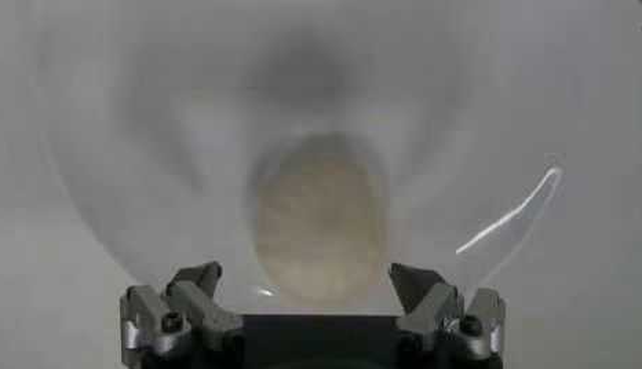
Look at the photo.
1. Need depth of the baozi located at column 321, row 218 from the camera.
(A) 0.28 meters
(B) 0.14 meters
A
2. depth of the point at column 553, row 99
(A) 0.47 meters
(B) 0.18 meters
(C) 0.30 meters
C
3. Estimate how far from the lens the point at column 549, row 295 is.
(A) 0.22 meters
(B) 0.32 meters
B
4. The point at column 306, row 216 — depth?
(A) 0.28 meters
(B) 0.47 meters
A
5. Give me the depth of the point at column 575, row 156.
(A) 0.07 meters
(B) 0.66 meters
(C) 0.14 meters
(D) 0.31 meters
D
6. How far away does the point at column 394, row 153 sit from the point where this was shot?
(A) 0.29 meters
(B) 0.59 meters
A
